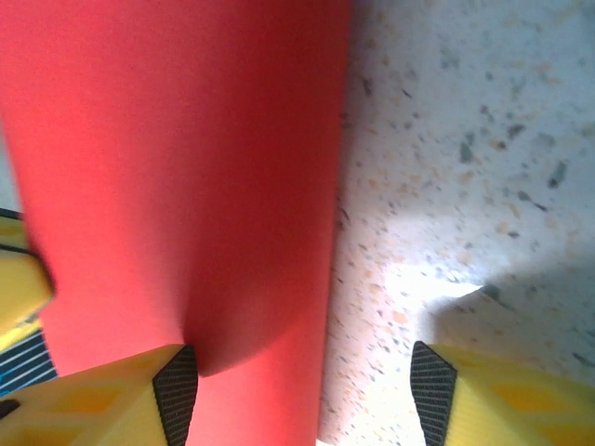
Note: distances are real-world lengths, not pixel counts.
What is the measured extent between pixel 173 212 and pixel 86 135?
2.6 cm

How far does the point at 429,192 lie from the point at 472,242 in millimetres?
14

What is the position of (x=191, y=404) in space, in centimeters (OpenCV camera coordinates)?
(-2.7, 4.4, 9.0)

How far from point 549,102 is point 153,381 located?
0.287ft

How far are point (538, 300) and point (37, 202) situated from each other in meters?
0.122

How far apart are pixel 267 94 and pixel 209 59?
1.2cm

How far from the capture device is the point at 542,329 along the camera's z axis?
0.250ft

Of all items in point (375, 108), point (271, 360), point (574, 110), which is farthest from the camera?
point (271, 360)

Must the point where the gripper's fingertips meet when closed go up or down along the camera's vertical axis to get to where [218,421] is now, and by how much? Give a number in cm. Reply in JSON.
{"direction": "down", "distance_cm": 2.5}

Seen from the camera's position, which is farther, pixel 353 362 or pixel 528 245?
pixel 353 362

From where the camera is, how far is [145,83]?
0.073 meters

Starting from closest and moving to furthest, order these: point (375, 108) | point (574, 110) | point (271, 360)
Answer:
point (574, 110), point (375, 108), point (271, 360)

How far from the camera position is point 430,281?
89 millimetres

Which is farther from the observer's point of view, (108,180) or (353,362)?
(353,362)

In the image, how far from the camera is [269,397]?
0.108m

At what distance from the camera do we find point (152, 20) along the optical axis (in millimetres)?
67

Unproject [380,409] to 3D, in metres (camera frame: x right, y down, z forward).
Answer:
(0.027, 0.061, 0.120)

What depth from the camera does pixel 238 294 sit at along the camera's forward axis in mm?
90

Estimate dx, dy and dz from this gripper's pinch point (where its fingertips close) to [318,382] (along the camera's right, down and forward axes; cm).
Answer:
(0.5, 1.9, 3.1)

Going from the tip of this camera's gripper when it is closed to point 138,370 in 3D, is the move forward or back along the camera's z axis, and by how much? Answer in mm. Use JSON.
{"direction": "back", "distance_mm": 19}

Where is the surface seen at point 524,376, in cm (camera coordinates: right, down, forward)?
(4.4, 2.9, 7.0)

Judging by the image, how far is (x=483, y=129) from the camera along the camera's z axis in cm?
6.9

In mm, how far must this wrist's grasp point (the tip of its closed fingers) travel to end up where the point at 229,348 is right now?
21

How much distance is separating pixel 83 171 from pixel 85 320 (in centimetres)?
5.1

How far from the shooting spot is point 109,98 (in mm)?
76

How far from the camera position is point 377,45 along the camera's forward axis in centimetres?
7.6

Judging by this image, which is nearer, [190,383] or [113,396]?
[113,396]
